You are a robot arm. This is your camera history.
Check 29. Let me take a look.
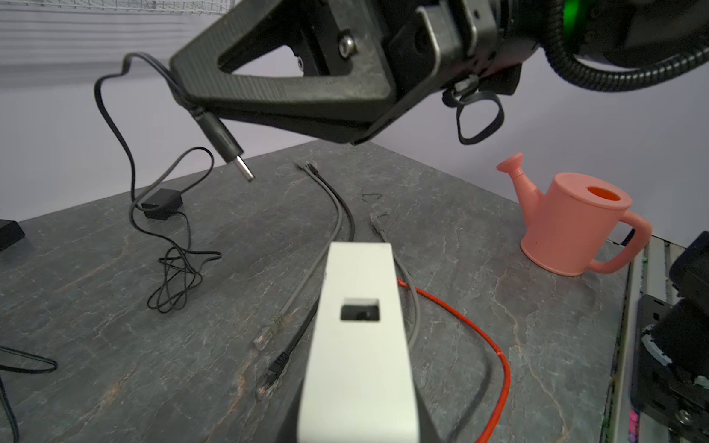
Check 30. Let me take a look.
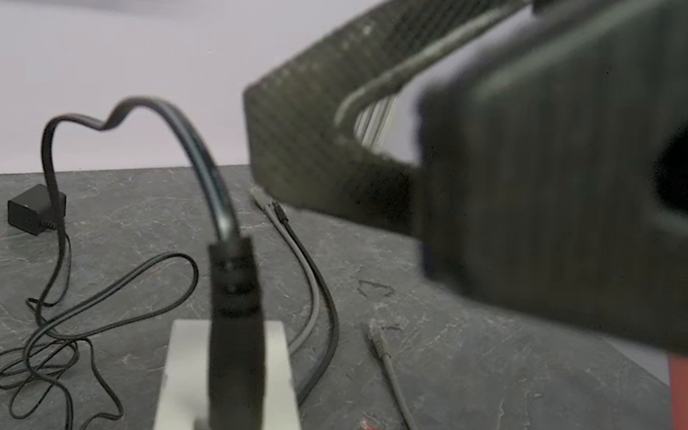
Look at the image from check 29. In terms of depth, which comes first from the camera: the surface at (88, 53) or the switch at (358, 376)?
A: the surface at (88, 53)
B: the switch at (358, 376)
B
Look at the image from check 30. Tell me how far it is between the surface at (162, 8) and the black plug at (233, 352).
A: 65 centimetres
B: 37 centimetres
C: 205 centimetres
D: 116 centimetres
A
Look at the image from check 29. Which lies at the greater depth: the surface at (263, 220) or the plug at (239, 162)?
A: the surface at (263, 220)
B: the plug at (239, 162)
A
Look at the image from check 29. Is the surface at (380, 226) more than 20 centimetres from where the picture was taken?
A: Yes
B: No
A
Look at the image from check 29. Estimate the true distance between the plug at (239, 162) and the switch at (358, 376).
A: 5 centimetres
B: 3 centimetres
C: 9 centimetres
C
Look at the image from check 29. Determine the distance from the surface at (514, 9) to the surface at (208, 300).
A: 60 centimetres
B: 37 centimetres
B
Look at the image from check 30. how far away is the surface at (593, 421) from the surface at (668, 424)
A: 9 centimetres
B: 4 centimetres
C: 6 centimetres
A
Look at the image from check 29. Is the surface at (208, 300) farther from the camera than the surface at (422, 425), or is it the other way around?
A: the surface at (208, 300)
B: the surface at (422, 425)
A
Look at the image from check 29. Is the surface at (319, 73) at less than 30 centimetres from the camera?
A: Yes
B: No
A
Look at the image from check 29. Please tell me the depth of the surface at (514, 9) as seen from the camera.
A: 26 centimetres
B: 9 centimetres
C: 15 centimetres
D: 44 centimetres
C
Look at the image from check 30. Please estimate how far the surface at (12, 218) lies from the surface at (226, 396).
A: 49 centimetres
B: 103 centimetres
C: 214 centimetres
A
